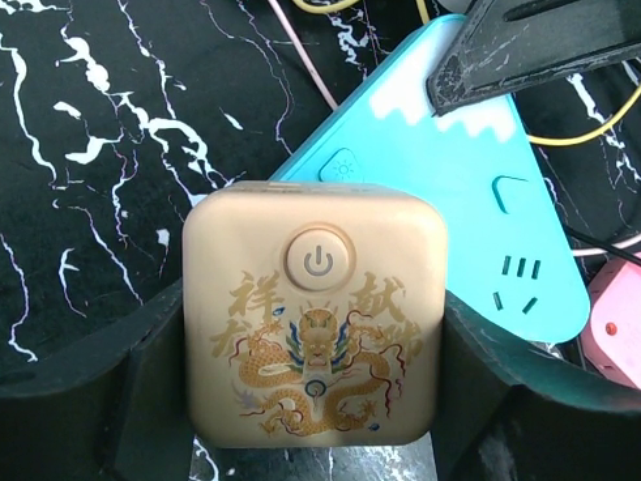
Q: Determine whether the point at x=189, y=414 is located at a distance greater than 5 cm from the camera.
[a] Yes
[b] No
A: a
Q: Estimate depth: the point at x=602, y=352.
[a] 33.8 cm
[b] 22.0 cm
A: b
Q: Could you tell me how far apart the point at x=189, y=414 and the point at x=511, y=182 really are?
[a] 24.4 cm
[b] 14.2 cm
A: b
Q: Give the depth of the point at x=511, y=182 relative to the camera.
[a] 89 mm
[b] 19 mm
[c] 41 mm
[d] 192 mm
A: d
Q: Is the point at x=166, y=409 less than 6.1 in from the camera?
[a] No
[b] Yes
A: b
